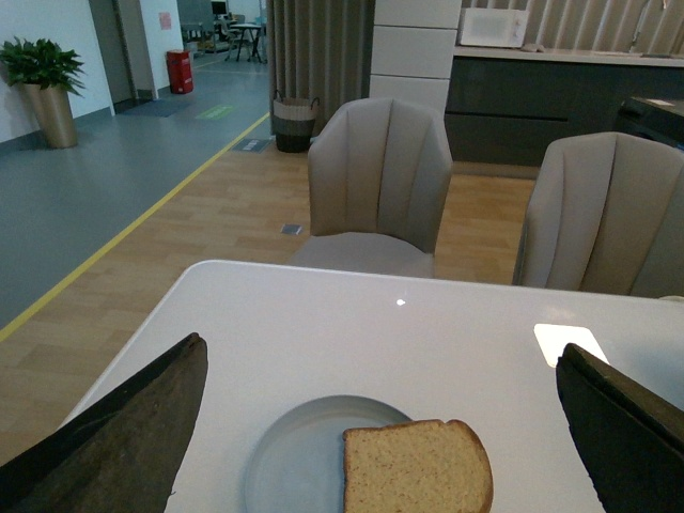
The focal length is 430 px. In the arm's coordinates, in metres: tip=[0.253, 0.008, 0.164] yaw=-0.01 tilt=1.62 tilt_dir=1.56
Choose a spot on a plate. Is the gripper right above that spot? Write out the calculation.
Plate: at (295, 472)
Where the gripper would land: below the image
Error right in the image ≈ -0.044 m
Error up in the image ≈ 0.211 m
Image right, in the arm's axes = (cos(yaw), sin(yaw)) = (cos(-0.01), sin(-0.01)) = (1.000, -0.010)
Image up, in the arm's axes = (-sin(yaw), cos(yaw)) = (0.010, 1.000)
Move = error right × image right + error up × image up = -0.044 × (1.000, -0.010) + 0.211 × (0.010, 1.000) = (-0.042, 0.211) m
Target = tip + move = (0.253, 0.008) + (-0.042, 0.211) = (0.211, 0.219) m
Distance to move = √((-0.042)² + 0.211²) = 0.215 m
Lined up (within 0.02 m)? 0.215 ≥ 0.02, so no
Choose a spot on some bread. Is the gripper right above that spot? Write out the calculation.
Bread: at (421, 465)
Where the gripper would land: below the image
Error right in the image ≈ 0.080 m
Error up in the image ≈ 0.195 m
Image right, in the arm's axes = (cos(yaw), sin(yaw)) = (cos(-0.01), sin(-0.01)) = (1.000, -0.010)
Image up, in the arm's axes = (-sin(yaw), cos(yaw)) = (0.010, 1.000)
Move = error right × image right + error up × image up = 0.080 × (1.000, -0.010) + 0.195 × (0.010, 1.000) = (0.082, 0.194) m
Target = tip + move = (0.253, 0.008) + (0.082, 0.194) = (0.335, 0.202) m
Distance to move = √(0.082² + 0.194²) = 0.211 m
Lined up (within 0.02 m)? 0.211 ≥ 0.02, so no
